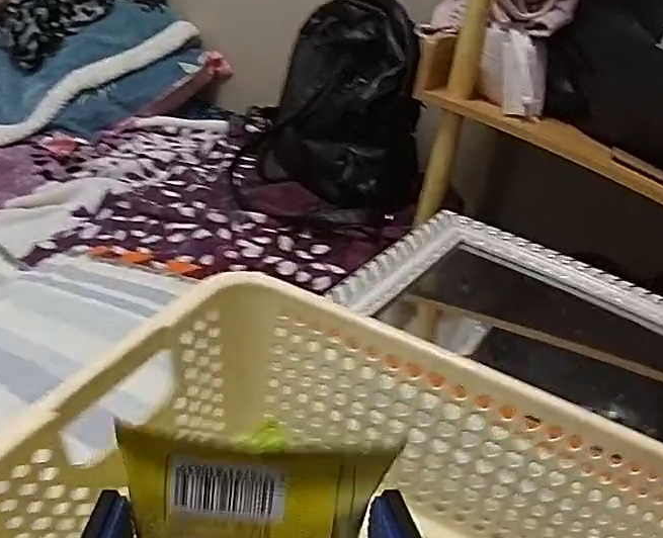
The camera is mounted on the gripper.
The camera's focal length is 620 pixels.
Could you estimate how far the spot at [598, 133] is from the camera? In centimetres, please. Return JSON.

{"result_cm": 66.1}

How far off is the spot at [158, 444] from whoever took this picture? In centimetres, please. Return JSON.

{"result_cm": 10.7}

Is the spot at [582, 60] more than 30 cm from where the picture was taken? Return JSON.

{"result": true}

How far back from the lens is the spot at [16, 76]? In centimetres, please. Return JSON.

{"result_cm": 102.7}

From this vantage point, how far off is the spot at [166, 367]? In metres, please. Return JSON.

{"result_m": 0.303}

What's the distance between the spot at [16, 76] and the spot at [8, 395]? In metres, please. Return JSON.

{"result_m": 0.884}

